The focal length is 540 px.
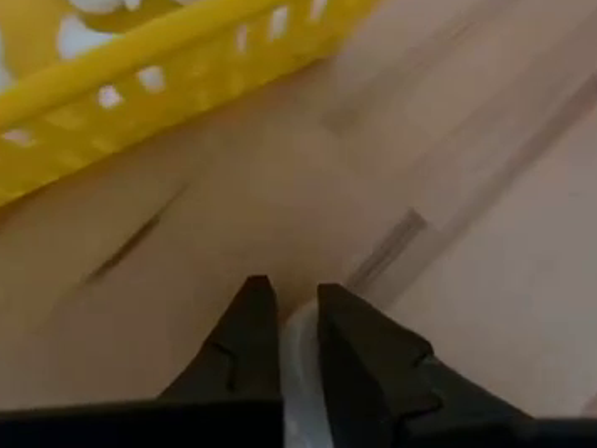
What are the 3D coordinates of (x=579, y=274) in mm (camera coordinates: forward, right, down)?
(118, 60, 11)

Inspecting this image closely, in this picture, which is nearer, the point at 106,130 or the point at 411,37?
the point at 106,130

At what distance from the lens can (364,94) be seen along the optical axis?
4.76 inches

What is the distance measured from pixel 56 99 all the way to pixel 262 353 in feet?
0.135

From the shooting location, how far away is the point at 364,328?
8.5 cm

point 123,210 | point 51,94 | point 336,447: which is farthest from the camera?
point 123,210

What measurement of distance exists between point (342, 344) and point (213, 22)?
0.049 m

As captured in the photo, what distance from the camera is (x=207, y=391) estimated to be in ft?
0.203

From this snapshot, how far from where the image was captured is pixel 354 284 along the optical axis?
0.114 metres

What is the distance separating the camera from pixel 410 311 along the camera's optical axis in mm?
114

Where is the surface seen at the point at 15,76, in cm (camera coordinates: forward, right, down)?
(11.0, -5.9, -3.1)

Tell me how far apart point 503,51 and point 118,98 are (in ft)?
0.290

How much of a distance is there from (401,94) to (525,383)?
6.6 centimetres

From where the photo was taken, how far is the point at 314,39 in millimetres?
103

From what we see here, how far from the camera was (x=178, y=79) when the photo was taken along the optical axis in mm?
86

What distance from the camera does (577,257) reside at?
0.118 meters
